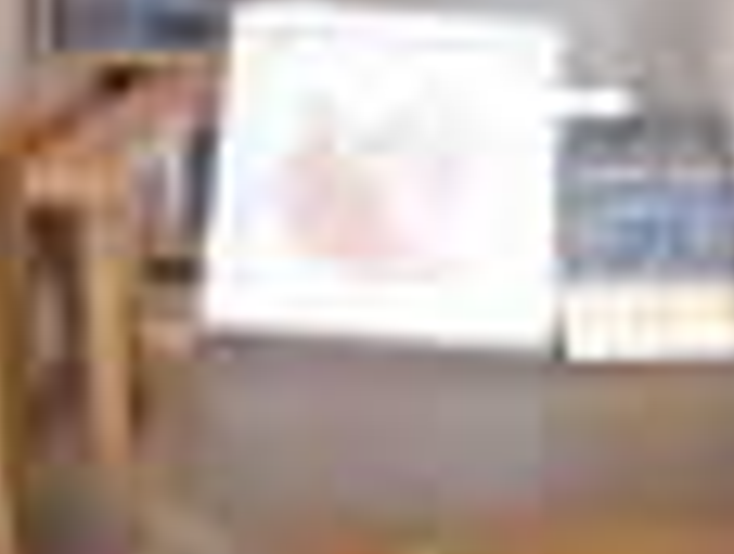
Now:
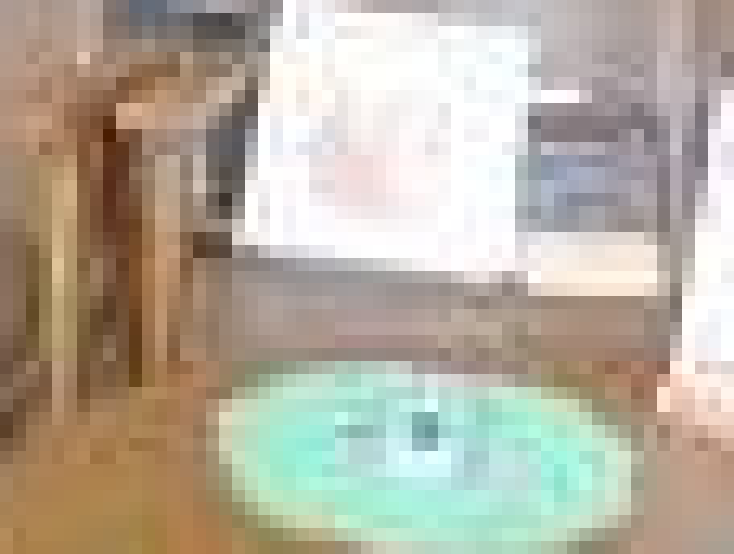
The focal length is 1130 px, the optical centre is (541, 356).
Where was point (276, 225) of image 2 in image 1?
[249, 292]
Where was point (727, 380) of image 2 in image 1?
out of view
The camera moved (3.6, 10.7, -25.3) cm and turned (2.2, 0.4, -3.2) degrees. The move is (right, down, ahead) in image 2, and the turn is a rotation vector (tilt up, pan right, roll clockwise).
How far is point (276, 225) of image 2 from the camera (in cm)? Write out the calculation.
Same point in image 1: (249, 292)
Lens distortion: small
With the camera's turn undone = (249, 292) rotated by (-2.2, -0.4, 3.2) degrees = (244, 319)
Shift in y = 319 − 225 = 94 px
Pixels from centre = 319 − 356 = -37 px
Depth = (focal length × move down − pixels from centre × move ahead) ÷ shift = (1130 × 10.7 − (-37) × (-25.3)) ÷ 94 = (12091 − 936.1) ÷ 94 = 11154.9 ÷ 94 = 118.7 cm
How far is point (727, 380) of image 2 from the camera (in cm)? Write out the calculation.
Same point in image 1: out of view, so can't triangulate
Depth ≈ 73.9 cm
